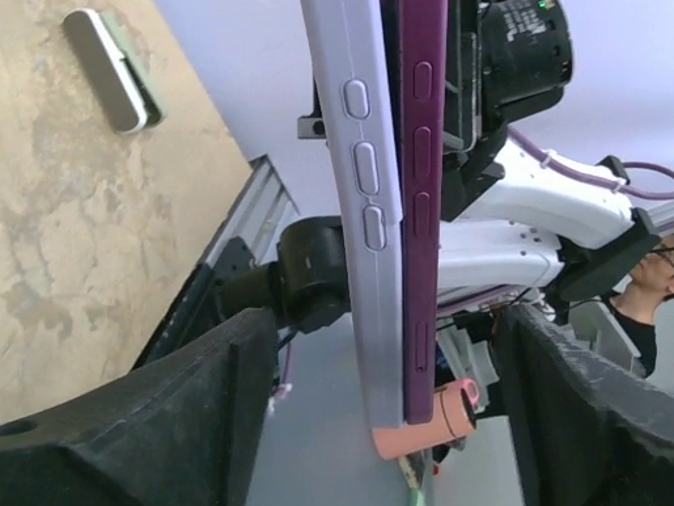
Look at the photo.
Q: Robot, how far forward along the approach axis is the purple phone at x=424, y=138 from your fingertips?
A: about 0.006m
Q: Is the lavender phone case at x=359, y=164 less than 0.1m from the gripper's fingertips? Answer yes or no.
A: yes
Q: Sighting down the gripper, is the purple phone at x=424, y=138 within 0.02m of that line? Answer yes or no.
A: no
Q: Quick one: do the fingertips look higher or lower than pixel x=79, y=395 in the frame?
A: higher
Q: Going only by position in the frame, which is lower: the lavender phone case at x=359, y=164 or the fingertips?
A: the fingertips
